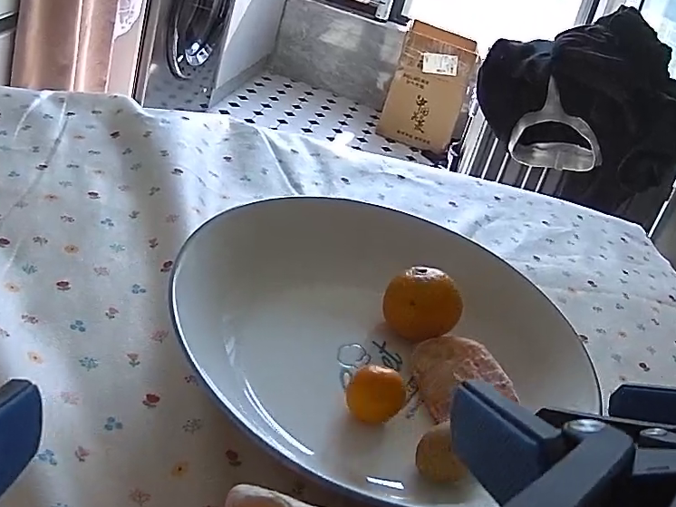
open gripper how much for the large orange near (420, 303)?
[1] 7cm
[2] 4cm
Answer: [2]
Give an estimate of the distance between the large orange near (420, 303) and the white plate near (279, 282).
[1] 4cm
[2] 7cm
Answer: [2]
